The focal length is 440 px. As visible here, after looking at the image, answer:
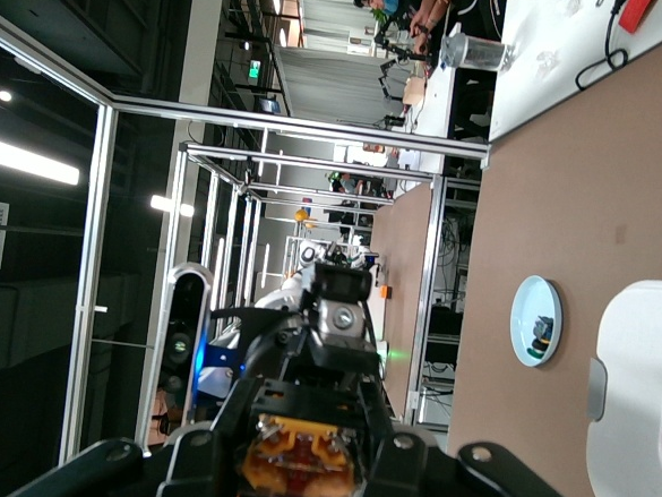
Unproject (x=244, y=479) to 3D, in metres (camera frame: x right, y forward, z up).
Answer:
(-0.024, 0.122, -0.065)

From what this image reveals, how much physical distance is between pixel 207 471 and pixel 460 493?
0.197ft

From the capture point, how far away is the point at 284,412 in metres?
0.132

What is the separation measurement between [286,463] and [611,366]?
1.443 ft

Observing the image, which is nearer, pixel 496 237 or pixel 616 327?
pixel 616 327

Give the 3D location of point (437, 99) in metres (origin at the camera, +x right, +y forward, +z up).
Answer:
(0.554, 2.261, 0.778)

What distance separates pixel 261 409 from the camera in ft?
0.436

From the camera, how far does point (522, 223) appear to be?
1.046 m

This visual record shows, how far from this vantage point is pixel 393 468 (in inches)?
4.12

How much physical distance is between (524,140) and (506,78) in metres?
0.282

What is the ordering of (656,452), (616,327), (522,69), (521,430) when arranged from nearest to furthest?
(656,452) → (616,327) → (521,430) → (522,69)

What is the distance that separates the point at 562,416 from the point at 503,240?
19.50 inches

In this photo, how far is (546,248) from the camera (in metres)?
0.918

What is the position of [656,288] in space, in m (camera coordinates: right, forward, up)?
(0.301, 0.394, -0.037)

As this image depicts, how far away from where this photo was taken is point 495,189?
4.111ft

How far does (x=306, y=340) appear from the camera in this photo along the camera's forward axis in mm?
186

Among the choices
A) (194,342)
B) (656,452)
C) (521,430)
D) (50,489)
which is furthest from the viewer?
(521,430)

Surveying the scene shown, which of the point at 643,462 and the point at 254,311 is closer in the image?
the point at 254,311

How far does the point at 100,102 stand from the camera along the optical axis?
1272mm

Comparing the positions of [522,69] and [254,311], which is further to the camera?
[522,69]

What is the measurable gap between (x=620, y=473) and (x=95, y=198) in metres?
1.399

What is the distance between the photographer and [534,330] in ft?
2.916

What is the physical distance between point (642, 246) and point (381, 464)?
0.696 m
